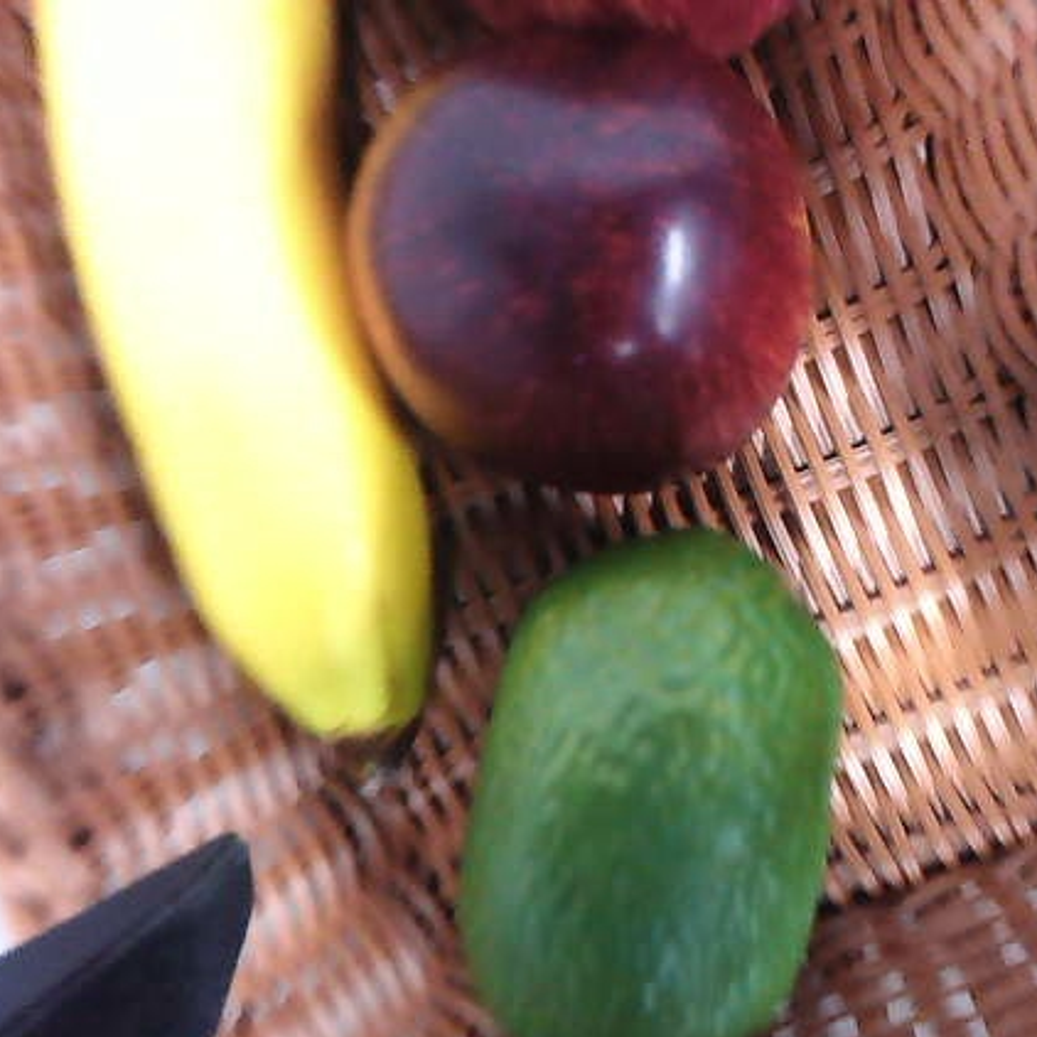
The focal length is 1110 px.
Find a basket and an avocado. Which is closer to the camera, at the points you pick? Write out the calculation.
Basket: pixel (1021, 492), depth ≈ 18.6 cm
Avocado: pixel (652, 814), depth ≈ 14.1 cm
Comparison: 14.1 < 18.6
Closer to the camera: avocado
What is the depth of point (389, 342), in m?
0.150
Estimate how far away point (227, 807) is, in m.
0.175
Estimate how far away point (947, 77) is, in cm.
17.0
